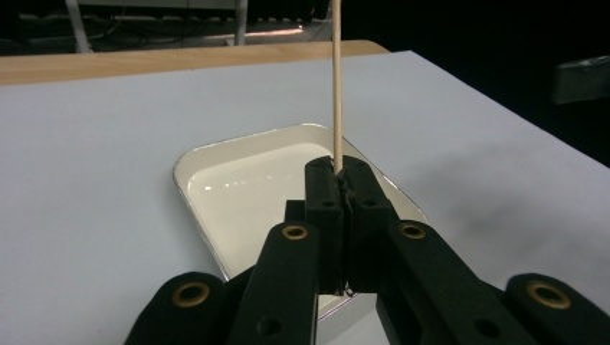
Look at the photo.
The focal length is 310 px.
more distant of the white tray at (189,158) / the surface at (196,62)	The surface at (196,62).
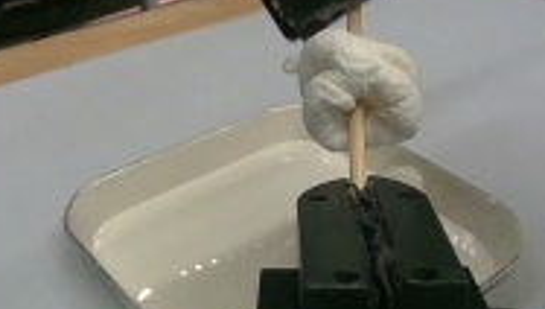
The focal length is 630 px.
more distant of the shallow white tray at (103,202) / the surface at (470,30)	The surface at (470,30).
